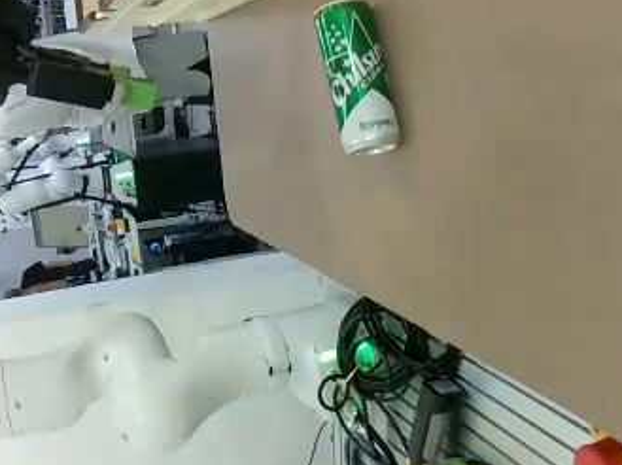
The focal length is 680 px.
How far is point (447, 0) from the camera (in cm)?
46.6
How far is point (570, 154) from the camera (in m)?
0.39
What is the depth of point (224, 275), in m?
2.09
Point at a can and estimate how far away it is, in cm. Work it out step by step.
Location: (358, 74)
Edge pixels: (329, 83), (386, 70)
Size in the image = sqrt((386 - 329)**2 + (83 - 70)**2) = 58 px
Real size ~ 5.1 cm
Depth = focal length * real size / size in the image = 680 * 5.1 / 58 = 59.8 cm
